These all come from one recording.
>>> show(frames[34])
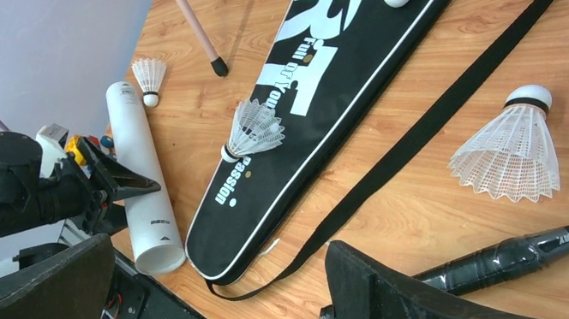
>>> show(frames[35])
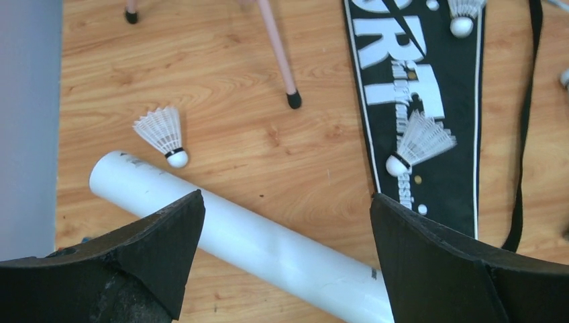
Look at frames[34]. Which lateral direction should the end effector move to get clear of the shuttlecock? Left.
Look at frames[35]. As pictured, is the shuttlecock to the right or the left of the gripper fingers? Left.
